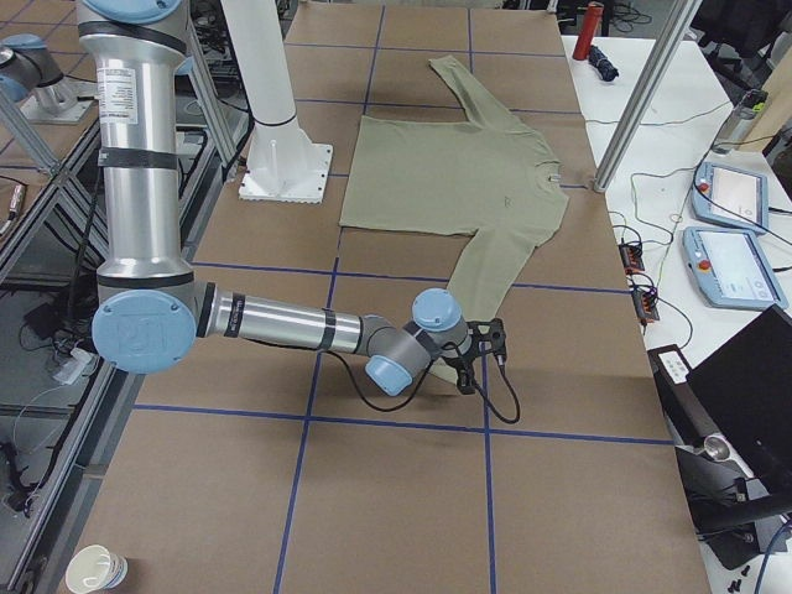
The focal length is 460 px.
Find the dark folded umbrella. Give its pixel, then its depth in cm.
(606, 71), 196.8 cm
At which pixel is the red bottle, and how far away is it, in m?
(592, 20), 1.933 m
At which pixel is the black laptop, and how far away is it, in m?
(745, 387), 0.859 m
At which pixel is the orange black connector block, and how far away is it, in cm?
(632, 259), 137.5 cm
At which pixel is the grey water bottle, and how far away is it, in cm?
(749, 110), 157.1 cm
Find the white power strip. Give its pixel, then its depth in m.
(69, 374), 1.845 m
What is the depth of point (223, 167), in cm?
143.6
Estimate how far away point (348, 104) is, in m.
1.708
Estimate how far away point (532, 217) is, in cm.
138.1
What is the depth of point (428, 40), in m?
1.991
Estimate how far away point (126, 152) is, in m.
0.552
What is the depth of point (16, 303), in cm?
205.9
